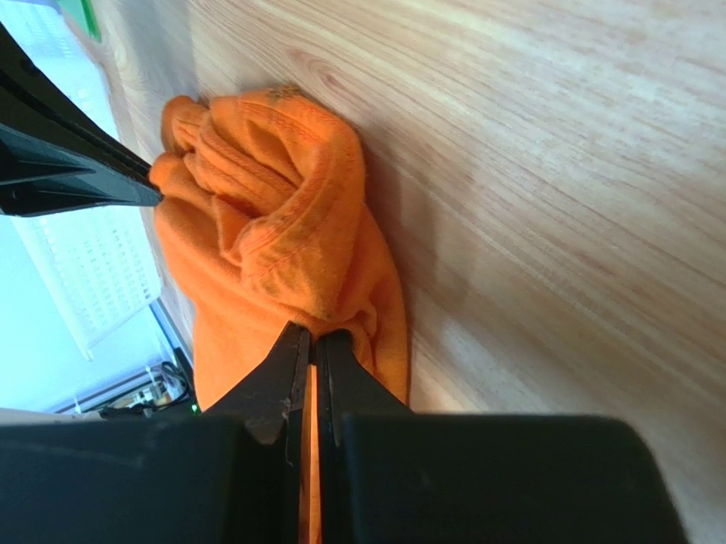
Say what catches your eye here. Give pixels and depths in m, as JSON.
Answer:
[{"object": "orange cloth", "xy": [273, 227], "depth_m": 0.127}]

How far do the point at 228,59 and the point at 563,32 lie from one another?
0.14 m

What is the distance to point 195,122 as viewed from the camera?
7.98 inches

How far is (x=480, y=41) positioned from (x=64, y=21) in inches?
20.40

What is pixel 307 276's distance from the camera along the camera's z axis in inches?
4.87

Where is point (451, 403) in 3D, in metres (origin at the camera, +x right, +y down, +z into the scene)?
(0.025, 0.038, 0.145)

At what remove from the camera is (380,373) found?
14.4 cm

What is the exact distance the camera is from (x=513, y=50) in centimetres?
8.6

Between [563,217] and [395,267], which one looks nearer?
[563,217]

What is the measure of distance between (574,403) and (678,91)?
0.209ft

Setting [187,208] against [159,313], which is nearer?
[187,208]

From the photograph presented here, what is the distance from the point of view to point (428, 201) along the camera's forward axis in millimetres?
119

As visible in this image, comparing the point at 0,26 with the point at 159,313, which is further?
the point at 159,313

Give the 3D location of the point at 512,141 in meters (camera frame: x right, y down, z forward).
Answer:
(0.028, -0.024, 0.093)

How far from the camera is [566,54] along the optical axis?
0.259ft

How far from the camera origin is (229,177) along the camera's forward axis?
161 millimetres

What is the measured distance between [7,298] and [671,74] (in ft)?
2.75

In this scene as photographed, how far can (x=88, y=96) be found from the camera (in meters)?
0.39
